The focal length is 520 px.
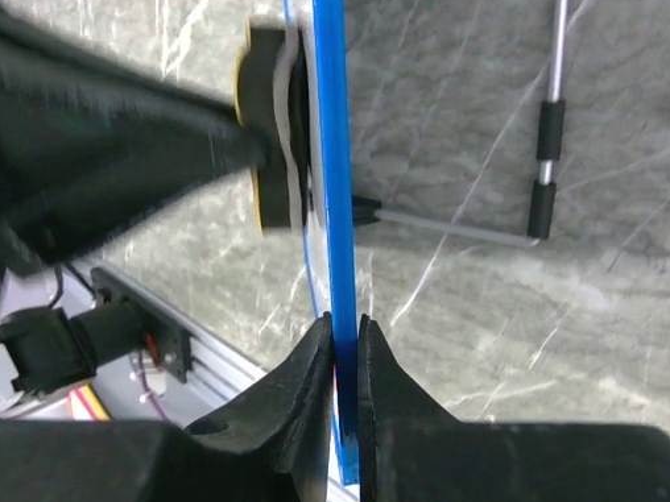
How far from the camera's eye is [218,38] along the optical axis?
14.51 inches

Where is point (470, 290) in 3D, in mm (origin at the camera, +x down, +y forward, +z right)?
(22, 281, 75)

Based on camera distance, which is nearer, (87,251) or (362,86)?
(87,251)

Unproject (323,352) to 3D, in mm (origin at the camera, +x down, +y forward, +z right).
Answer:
(23, 115, -2)

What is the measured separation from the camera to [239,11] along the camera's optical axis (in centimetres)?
34.6

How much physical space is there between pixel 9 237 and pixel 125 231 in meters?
0.032

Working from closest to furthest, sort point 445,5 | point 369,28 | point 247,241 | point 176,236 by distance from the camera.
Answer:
point 445,5 → point 369,28 → point 247,241 → point 176,236

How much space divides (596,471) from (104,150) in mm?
163

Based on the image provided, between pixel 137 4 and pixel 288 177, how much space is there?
330 millimetres

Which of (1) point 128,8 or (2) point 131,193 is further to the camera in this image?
(1) point 128,8

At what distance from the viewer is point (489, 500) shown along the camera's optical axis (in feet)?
0.097

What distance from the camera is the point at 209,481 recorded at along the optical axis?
40 millimetres

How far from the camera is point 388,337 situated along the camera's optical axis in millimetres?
337

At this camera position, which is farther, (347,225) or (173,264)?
(173,264)

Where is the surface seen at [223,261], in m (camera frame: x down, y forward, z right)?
(0.009, 0.449, -0.095)

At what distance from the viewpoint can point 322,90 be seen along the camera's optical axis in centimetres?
10.5

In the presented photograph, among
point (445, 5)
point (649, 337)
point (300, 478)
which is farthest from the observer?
point (445, 5)

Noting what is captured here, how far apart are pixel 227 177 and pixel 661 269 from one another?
0.592 feet

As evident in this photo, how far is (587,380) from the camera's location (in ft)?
0.812

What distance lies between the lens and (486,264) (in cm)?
27.0

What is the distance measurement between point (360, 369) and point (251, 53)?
0.113 m

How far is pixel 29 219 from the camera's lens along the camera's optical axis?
160 millimetres
